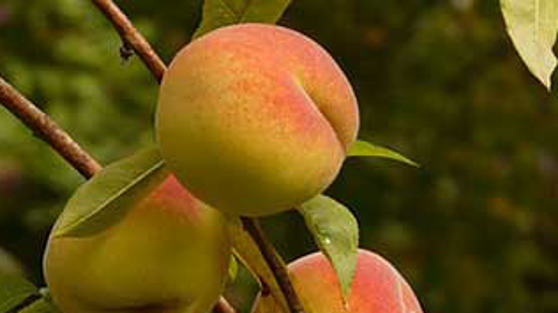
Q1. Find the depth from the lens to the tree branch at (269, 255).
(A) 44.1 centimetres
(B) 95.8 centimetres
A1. B

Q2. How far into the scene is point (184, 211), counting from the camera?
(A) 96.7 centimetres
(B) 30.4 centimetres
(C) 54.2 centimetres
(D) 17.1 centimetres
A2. A

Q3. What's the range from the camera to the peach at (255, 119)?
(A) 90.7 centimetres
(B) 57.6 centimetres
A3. A

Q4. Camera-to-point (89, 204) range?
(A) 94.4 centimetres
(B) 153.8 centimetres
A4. A

